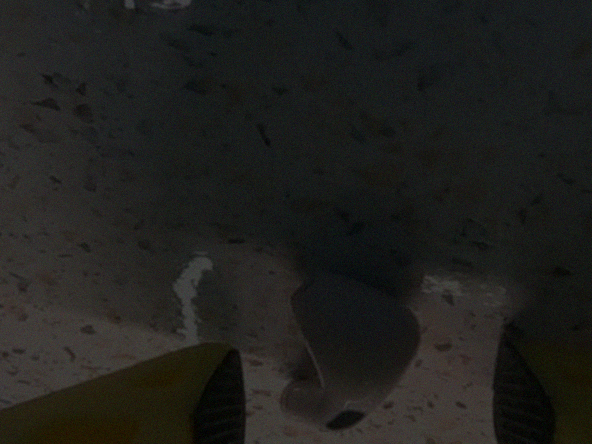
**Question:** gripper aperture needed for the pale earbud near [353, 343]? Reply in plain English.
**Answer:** I'd put it at 0.013 metres.

